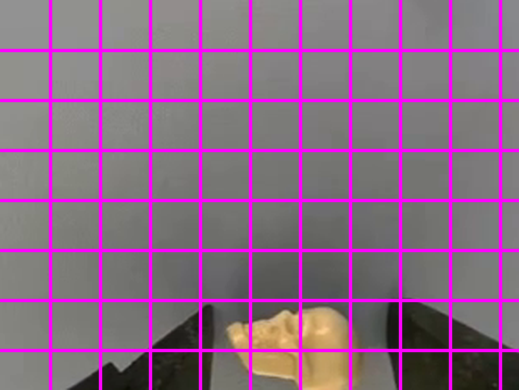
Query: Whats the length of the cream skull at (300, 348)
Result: 22 mm
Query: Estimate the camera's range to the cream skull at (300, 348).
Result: 98 mm
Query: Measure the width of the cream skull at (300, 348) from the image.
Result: 14 mm
